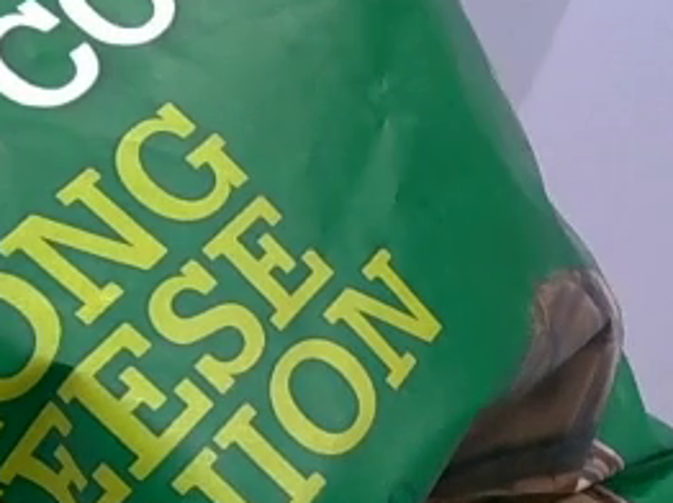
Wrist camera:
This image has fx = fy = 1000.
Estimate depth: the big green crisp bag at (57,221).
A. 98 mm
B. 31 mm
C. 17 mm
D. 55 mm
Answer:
A
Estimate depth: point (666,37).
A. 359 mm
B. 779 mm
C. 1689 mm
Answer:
B
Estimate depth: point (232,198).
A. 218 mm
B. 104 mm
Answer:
B
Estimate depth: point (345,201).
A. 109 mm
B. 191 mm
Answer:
A
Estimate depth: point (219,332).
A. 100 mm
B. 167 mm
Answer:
A
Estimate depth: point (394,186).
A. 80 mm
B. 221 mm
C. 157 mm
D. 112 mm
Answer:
D
